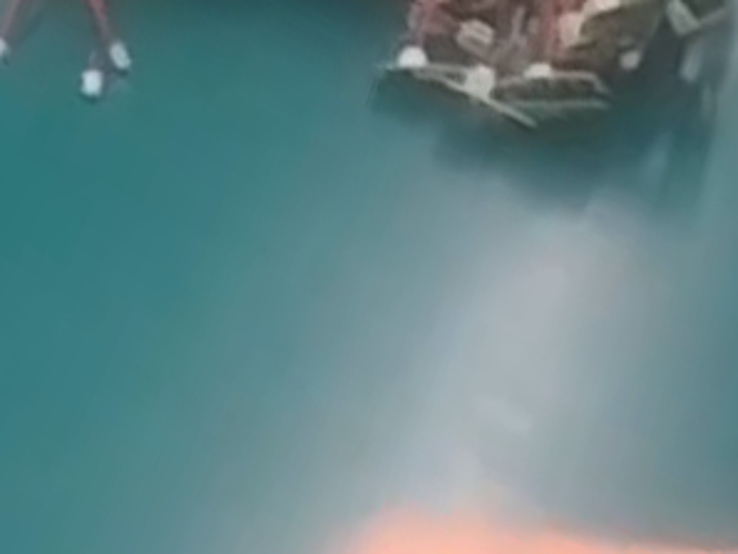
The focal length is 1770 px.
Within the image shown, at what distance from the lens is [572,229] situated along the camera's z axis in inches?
19.36

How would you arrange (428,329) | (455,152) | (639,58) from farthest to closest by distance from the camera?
(639,58)
(455,152)
(428,329)

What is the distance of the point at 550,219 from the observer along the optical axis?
49.4cm

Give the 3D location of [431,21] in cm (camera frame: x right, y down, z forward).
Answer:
(1.9, -7.7, 53.2)

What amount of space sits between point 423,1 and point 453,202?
0.07 metres

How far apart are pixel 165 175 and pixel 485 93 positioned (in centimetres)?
9.4

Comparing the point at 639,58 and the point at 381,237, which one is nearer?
the point at 381,237

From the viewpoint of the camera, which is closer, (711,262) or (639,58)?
(711,262)

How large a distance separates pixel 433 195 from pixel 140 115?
0.292 ft

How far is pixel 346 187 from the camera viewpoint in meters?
0.50

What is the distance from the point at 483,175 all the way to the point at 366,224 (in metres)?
0.04

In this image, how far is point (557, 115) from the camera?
50.3cm

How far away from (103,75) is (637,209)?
162mm

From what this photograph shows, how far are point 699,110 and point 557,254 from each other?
0.09m

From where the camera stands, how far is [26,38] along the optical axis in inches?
21.23

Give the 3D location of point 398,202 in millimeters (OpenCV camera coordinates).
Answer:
(8, -21, 495)

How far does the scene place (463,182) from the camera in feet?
1.65

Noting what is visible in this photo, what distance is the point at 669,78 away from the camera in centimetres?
55.8

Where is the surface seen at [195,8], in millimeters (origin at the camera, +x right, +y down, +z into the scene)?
(-53, -82, 541)

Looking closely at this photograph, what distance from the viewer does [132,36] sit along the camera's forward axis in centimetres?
53.7

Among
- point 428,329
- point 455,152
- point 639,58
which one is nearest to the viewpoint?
point 428,329

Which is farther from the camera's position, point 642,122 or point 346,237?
point 642,122

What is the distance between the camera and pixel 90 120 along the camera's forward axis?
0.51 meters
